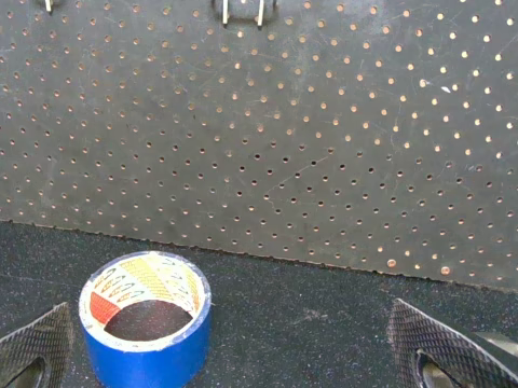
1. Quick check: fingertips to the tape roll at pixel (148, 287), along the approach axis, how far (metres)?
about 0.15 metres
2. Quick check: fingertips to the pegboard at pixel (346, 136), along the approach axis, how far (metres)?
about 0.22 metres
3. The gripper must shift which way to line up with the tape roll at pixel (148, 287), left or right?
left
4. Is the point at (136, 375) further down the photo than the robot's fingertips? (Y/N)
Y
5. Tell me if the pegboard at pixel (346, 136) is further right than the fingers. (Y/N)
Y
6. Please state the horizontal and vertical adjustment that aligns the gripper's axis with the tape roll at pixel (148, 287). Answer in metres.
0.07 metres to the left, then 0.14 metres down
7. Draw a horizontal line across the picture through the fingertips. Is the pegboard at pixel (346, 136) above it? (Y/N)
Y
